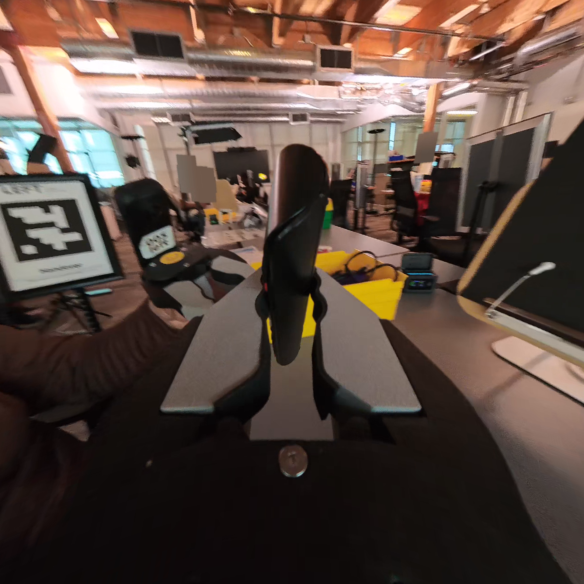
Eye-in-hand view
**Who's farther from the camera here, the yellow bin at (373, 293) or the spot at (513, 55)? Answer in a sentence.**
Out of the yellow bin at (373, 293) and the spot at (513, 55), the one further from the camera is the spot at (513, 55).

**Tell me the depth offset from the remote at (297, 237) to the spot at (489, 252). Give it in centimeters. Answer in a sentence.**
From the camera, the spot at (489, 252) is more distant than the remote at (297, 237) by 30 centimetres.

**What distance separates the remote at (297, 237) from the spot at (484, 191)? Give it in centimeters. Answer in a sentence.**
The 3D distance between the remote at (297, 237) and the spot at (484, 191) comes to 93 centimetres.

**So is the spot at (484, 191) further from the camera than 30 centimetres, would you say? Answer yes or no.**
Yes

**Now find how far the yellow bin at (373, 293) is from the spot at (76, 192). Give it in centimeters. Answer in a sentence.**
The estimated distance from the yellow bin at (373, 293) to the spot at (76, 192) is 81 centimetres.

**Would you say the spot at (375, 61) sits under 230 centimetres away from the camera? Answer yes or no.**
No

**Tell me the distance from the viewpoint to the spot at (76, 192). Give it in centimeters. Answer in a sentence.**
The z-distance from the camera to the spot at (76, 192) is 66 centimetres.

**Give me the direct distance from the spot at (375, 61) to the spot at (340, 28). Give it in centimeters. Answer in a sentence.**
The Euclidean distance from the spot at (375, 61) to the spot at (340, 28) measures 81 centimetres.

